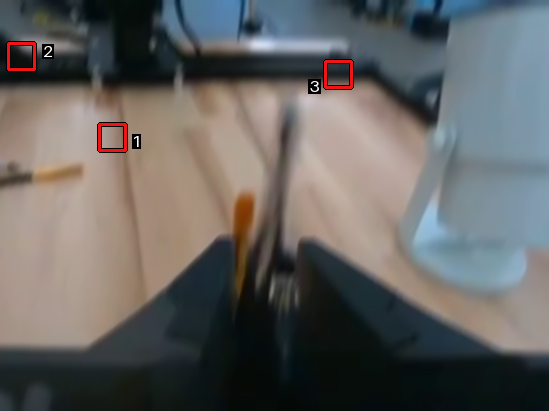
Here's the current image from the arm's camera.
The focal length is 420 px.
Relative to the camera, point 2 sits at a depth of 49.5 centimeters.
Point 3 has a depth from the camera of 66.3 centimeters.
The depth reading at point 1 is 44.4 centimeters.
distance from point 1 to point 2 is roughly 18.7 centimeters
